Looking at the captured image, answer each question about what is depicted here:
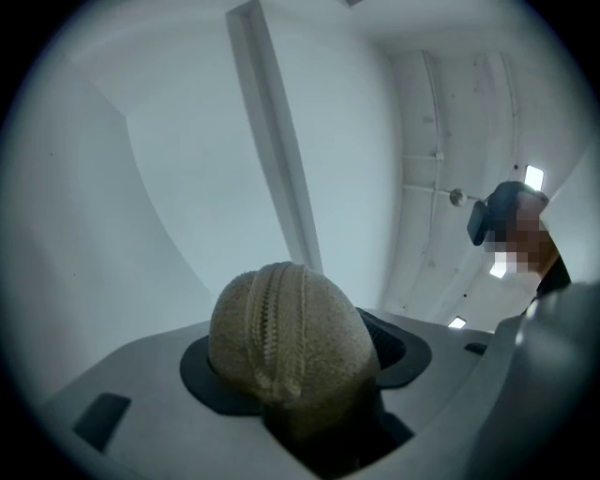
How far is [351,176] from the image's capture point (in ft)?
3.441

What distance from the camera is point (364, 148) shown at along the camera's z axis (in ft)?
3.440

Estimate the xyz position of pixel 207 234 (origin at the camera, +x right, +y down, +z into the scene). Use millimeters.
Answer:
(-543, -34, 703)

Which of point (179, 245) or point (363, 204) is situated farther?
point (363, 204)

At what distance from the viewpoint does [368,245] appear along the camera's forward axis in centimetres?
158.8

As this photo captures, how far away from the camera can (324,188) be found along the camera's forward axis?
921mm

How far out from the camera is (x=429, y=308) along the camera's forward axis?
92.71 inches

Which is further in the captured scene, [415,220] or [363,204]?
[415,220]

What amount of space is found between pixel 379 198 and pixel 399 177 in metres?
0.683

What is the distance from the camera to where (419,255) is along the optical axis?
6.631ft

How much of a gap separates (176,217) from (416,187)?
2534 millimetres

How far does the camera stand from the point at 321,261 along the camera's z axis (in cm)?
112.2

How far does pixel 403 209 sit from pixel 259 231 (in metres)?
2.176

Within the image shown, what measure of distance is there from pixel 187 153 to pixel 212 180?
7.58 inches

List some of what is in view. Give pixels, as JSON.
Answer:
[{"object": "case", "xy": [281, 337]}]

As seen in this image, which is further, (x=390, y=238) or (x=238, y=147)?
(x=390, y=238)

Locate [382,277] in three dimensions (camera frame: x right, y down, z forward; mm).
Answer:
(1400, 675, 2356)

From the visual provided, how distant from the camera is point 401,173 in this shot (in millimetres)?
1687
